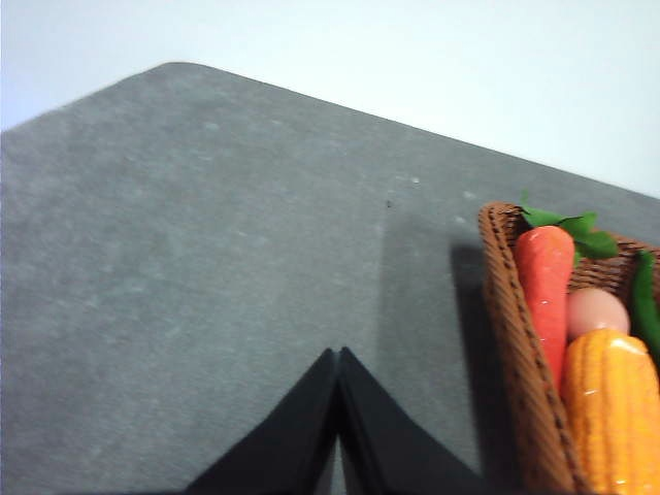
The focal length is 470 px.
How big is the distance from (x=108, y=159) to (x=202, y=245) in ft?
0.475

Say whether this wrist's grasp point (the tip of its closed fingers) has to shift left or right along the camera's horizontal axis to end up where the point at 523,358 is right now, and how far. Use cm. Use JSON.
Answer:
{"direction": "right", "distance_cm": 9.1}

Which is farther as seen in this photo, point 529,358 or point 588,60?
point 588,60

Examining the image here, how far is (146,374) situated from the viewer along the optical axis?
0.245 metres

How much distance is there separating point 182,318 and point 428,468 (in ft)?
0.780

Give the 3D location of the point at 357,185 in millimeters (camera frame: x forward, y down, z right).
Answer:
(500, -67, 21)

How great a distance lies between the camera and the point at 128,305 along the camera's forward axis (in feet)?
0.923

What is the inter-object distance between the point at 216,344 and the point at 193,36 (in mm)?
570

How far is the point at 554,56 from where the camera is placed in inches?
25.57

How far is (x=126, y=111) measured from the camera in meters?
0.504

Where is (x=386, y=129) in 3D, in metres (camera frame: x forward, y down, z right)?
(0.679, -0.172, 0.070)

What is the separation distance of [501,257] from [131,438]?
23.8 centimetres

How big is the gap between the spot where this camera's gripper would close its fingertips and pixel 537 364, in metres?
0.147

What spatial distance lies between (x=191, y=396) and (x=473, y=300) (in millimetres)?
231

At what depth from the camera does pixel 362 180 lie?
51.3cm

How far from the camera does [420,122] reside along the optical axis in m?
0.719

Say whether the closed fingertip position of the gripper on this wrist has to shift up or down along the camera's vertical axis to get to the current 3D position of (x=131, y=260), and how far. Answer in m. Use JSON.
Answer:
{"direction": "up", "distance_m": 0.021}

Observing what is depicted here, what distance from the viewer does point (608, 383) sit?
24.4cm

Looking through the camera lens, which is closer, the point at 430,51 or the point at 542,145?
the point at 430,51

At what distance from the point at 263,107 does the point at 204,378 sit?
45.4 cm

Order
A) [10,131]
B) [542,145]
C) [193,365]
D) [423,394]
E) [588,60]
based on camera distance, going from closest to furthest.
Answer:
[193,365] < [423,394] < [10,131] < [588,60] < [542,145]

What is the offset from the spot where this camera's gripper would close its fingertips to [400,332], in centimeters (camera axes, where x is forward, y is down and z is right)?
(19.9, 2.9, 4.2)

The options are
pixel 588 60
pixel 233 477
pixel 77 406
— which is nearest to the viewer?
pixel 233 477

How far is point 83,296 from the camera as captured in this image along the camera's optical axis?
0.912 ft

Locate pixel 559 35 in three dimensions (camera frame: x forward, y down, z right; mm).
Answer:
(636, -287, 299)

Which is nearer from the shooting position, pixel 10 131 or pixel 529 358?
pixel 529 358

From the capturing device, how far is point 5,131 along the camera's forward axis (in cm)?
41.1
